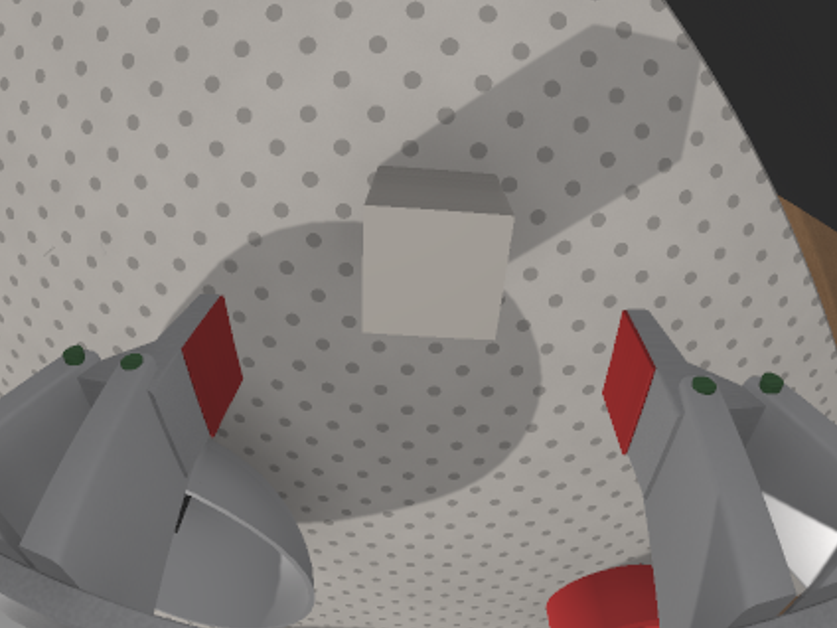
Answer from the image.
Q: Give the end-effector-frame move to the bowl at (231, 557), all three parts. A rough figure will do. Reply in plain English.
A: The move that takes the tool tip to the bowl, in its own frame, is 128 mm left, 203 mm down and 52 mm forward.
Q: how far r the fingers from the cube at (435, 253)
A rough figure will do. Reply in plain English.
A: Straight-line range from the fingertips to the cube at (435, 253): 39 mm.
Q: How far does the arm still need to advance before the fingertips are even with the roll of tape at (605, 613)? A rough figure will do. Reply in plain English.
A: Ignoring sideways offset, the roll of tape is ahead of the fingertips along the tool axis by 49 mm.
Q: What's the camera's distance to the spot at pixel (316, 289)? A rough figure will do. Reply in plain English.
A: From the viewpoint of this photo, the spot at pixel (316, 289) is 191 mm away.
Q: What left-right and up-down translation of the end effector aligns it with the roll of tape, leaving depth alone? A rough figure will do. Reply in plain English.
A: In the plane at right angles to the fingers, the tool must move to align with the roll of tape by 107 mm right and 267 mm down.
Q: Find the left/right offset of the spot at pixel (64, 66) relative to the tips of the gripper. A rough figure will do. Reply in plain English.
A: Seen from the wrist camera, the spot at pixel (64, 66) is offset from the fingertips by 144 mm left.
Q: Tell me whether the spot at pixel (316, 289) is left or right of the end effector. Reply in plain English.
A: Relative to the gripper, the spot at pixel (316, 289) is on the left.
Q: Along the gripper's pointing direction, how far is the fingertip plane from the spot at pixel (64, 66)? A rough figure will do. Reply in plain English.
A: The forward distance from the fingertips along the approach axis to the spot at pixel (64, 66) is 73 mm.
